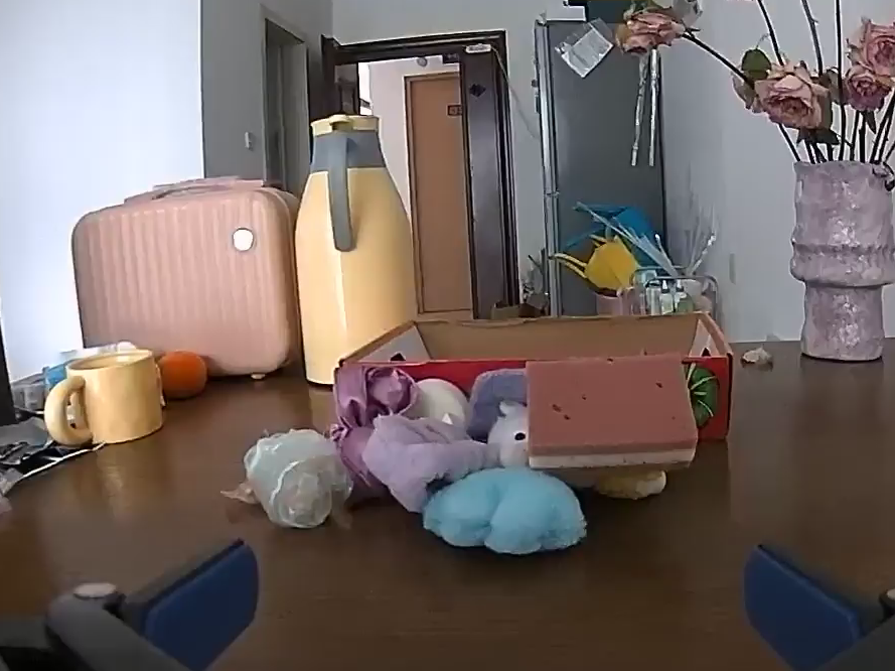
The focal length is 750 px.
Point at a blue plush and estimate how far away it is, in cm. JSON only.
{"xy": [515, 513], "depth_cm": 40.7}
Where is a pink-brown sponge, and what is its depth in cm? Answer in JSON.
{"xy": [594, 408], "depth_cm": 45.3}
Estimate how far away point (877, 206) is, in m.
0.80
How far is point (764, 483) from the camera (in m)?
0.51
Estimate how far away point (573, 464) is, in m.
0.45
